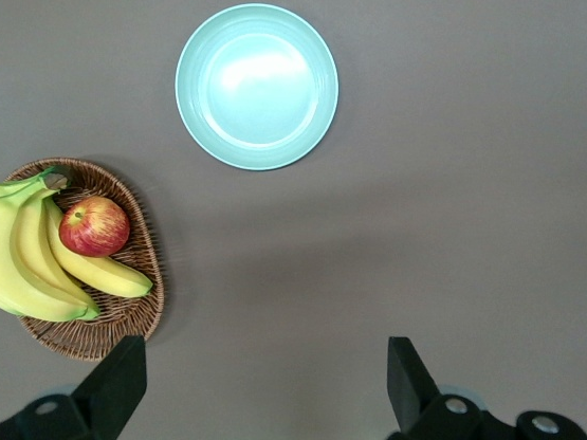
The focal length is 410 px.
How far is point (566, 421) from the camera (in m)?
0.095
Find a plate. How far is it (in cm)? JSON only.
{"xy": [256, 75], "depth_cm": 51.1}
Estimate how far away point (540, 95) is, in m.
0.523
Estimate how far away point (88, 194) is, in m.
0.530
